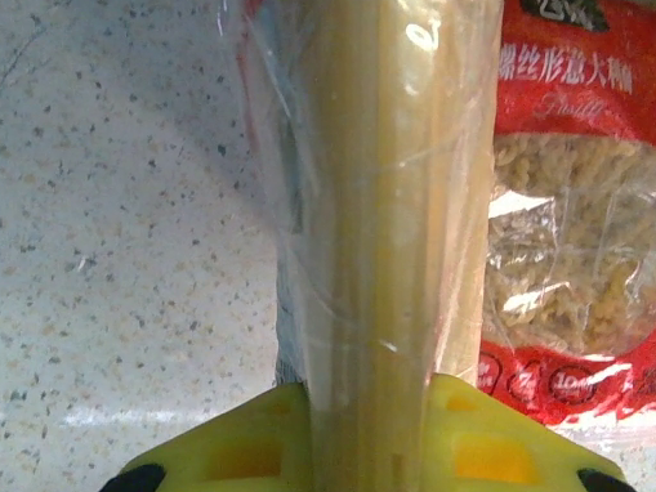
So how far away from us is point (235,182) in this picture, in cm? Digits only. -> 21.2
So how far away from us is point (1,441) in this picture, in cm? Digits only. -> 19.9
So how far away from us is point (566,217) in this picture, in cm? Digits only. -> 20.7
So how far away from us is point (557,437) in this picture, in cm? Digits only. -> 6.7
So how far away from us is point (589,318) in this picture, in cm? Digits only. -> 21.6
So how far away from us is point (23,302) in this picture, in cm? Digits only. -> 19.6
